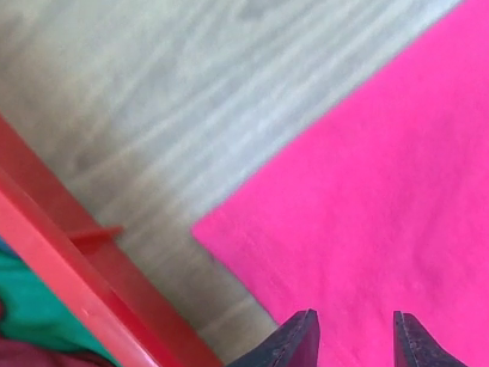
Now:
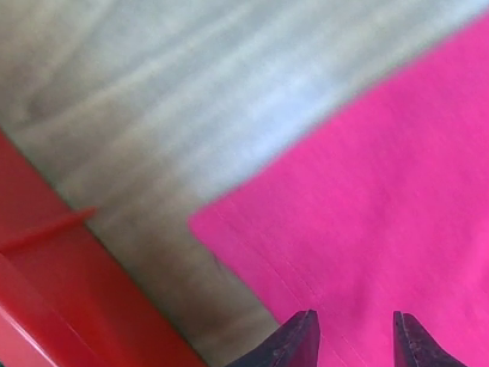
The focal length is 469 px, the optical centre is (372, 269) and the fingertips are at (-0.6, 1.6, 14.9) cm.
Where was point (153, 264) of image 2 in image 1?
[165, 270]
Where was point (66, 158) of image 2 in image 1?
[101, 195]
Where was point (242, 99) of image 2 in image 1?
[224, 142]
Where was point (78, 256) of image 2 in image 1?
[112, 260]
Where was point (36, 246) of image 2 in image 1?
[86, 248]
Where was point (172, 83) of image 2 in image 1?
[176, 134]
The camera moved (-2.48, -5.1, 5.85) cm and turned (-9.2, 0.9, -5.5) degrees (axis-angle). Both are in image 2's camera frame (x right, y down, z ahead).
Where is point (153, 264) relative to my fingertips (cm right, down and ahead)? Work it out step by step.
In image 1: (165, 270)
Lens distortion: small
Corrected for the turn = (165, 270) rotated by (9.2, -0.9, 5.5) degrees = (157, 173)
Parallax in y = 173 - 264 = -91 px
Pixels from centre = 173 - 269 = -96 px
Depth = (focal length * move down - pixels from centre * move ahead) / parallax = (469 * (-5.1) - (-96) * 5.85) / (-91) = (-2391.9 - (-561.6)) / (-91) = -1830.3 / (-91) = 20.1 cm
Right of the camera = (x - centre x) * depth / focal length = (153 - 372) * 20.1 / 469 = -9.4 cm
Down from the camera = (y - centre y) * depth / focal length = (264 - 269) * 20.1 / 469 = -0.2 cm
Offset = (right, down, depth) - fingertips = (-9.4, -0.2, 20.1) - (-0.6, 1.6, 14.9) = (-8.8, -1.8, 5.2) cm
Between the fingers? no
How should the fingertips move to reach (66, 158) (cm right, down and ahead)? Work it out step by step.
In image 1: (101, 195)
Lens distortion: small
Corrected for the turn = (101, 195) rotated by (9.2, -0.9, 5.5) degrees = (91, 86)
Parallax in y = 86 - 158 = -72 px
Pixels from centre = 86 - 269 = -183 px
Depth = (focal length * move down - pixels from centre * move ahead) / parallax = (469 * (-5.1) - (-183) * 5.85) / (-72) = (-2391.9 - (-1070.55)) / (-72) = -1321.35 / (-72) = 18.4 cm
Right of the camera ≈ -12.2 cm
Down from the camera ≈ -4.4 cm
Offset = (right, down, depth) - fingertips = (-12.2, -4.4, 18.4) - (-0.6, 1.6, 14.9) = (-11.6, -6.0, 3.5) cm
Between the fingers? no
